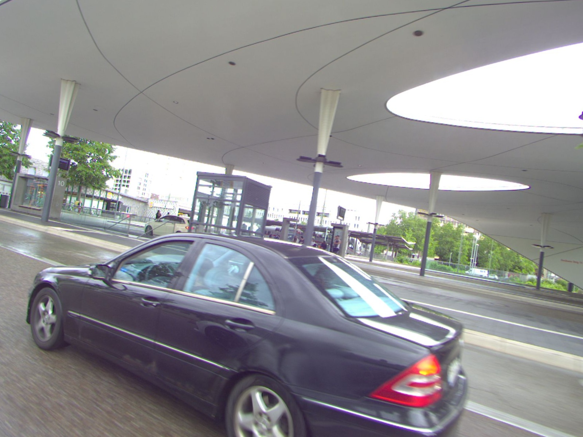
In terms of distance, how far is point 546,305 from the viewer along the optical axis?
16.7m

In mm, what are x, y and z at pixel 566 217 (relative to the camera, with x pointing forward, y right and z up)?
(31274, 23920, 70)

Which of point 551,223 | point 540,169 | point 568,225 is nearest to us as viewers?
point 540,169

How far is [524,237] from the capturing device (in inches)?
1591

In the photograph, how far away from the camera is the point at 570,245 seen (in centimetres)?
3817

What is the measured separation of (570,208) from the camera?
91.0ft

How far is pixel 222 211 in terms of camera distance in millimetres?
16847

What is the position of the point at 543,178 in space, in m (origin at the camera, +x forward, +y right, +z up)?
(21.15, 14.79, 2.27)

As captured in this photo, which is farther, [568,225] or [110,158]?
[110,158]

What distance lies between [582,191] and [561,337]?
65.3ft

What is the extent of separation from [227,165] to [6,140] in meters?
34.0

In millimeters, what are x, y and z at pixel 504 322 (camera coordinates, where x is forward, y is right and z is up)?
(8365, 4994, -2355)

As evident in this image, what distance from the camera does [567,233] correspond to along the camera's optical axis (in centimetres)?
3793

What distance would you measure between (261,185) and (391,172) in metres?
14.3

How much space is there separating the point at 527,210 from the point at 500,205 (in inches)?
95.9

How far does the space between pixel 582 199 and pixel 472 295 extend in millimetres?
14492

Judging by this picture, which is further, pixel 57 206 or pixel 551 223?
pixel 551 223

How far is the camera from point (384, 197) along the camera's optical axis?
1423 inches

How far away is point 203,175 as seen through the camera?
15.5 metres

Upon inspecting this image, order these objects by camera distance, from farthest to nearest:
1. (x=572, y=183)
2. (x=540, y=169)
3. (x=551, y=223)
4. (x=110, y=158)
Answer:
(x=110, y=158), (x=551, y=223), (x=572, y=183), (x=540, y=169)

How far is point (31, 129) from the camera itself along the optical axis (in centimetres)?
2861

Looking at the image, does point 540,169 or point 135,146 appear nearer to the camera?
point 540,169

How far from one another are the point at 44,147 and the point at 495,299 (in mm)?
51539
